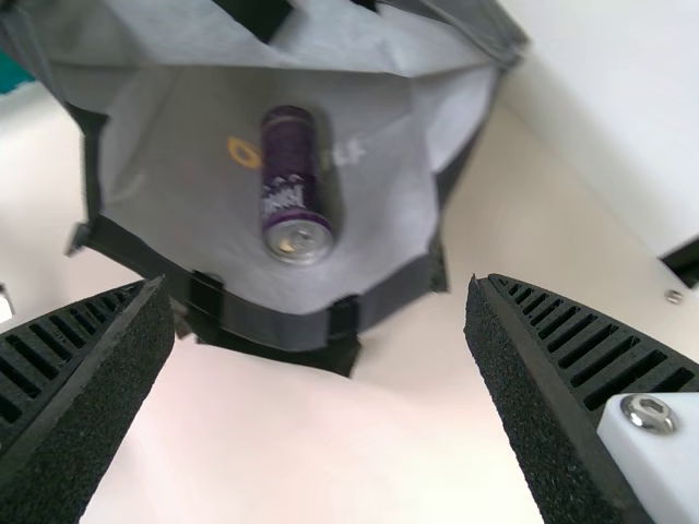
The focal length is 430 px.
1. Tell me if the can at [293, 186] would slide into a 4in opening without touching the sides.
Yes
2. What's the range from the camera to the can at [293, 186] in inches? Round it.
Somewhere near 13in.
